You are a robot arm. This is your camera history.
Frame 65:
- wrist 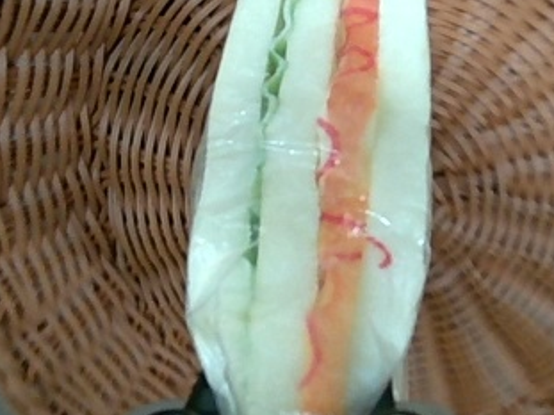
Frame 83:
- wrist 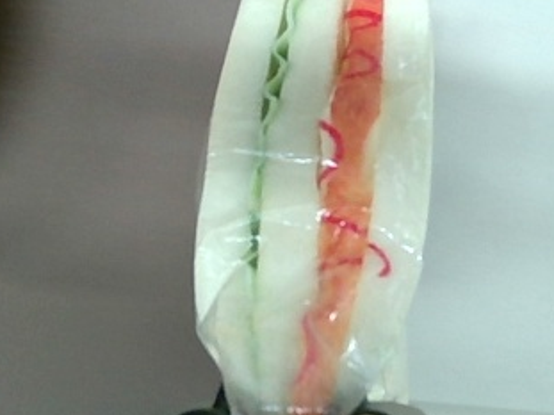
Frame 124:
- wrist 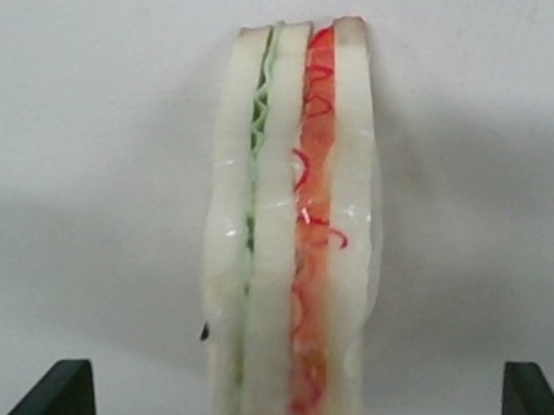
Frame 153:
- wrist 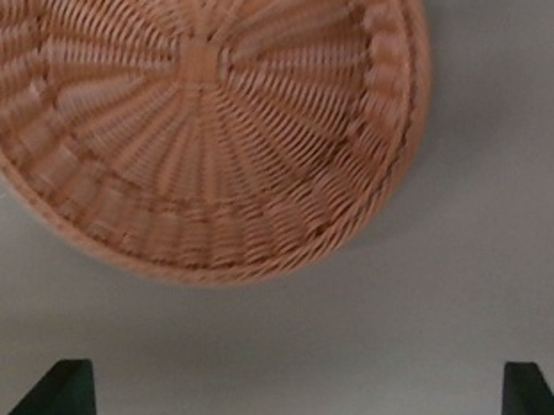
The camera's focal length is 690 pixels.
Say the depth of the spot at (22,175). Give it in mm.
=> About 471 millimeters from the camera.
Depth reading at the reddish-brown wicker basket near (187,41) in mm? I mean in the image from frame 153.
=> It's 455 millimeters away.
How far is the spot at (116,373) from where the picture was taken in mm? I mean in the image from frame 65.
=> 272 millimeters, roughly.
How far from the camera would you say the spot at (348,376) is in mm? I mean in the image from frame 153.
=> Estimated at 578 millimeters.
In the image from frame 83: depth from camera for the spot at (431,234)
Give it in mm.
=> Looks like 333 millimeters.
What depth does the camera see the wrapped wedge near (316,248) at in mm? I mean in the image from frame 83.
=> About 133 millimeters from the camera.
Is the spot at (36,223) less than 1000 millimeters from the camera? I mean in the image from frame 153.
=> yes
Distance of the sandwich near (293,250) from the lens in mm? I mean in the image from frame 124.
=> Depth: 190 millimeters.
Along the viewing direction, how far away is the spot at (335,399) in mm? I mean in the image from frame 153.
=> Estimated at 590 millimeters.
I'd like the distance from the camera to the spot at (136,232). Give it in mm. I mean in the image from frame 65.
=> It's roughly 272 millimeters from the lens.
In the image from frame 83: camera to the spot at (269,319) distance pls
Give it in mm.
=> The spot at (269,319) sits about 131 millimeters away.
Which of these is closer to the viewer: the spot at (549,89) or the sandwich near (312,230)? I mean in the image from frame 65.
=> The sandwich near (312,230) sits closer.
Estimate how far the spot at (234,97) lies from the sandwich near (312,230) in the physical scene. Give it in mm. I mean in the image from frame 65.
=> Just about 35 millimeters.
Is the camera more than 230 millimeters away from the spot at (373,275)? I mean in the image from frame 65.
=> no
